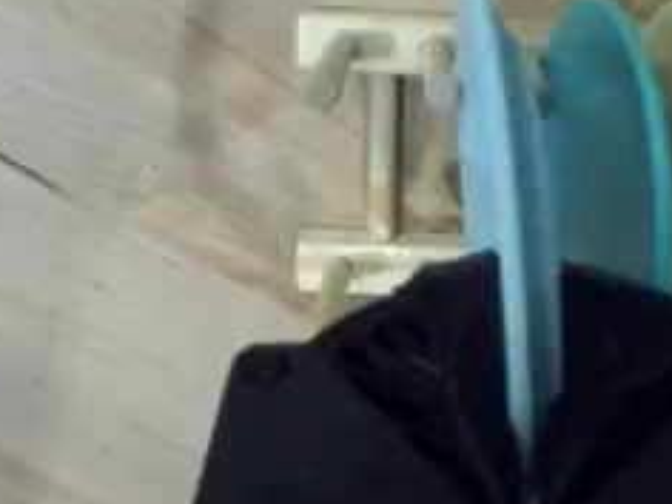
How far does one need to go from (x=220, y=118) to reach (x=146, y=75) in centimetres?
2.4

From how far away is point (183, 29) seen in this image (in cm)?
31.0

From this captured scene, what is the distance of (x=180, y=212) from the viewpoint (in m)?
0.33

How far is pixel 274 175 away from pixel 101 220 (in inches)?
2.15

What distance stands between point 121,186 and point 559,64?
0.14 m

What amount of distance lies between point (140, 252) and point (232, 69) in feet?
0.21

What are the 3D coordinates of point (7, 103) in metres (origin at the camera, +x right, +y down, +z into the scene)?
(-0.094, -0.044, 0.322)

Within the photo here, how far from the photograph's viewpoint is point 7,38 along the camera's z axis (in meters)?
0.32

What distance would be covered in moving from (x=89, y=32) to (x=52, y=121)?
2.9 cm

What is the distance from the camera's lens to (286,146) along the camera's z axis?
1.046 ft

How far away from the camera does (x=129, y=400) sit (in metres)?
0.35

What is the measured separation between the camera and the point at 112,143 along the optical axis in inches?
12.74

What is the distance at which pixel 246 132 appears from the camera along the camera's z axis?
31.9 cm

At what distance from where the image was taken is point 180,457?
0.36 m

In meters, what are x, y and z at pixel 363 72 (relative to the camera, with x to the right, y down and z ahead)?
(0.008, -0.053, 0.309)

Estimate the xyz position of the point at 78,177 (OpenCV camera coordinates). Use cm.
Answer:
(-7.5, -2.3, 32.9)

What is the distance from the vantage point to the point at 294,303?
337 mm
